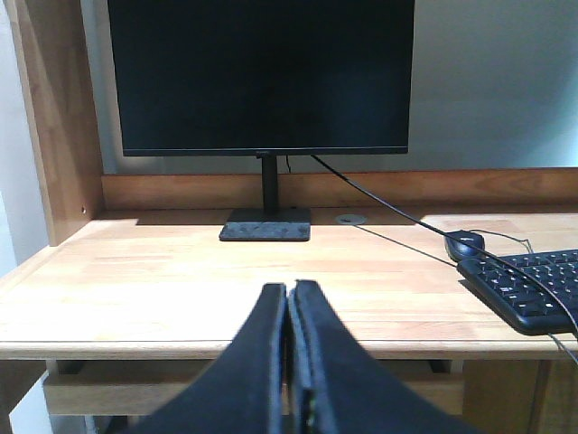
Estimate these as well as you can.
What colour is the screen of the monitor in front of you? The monitor's screen is black.
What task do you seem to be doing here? No clear task is under way; the view just shows a desk with computer equipment on it.
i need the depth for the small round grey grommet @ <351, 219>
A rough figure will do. I'd say 0.94 meters.
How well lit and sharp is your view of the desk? Evenly lit and mostly sharp, with the nearest dark shape blurred.
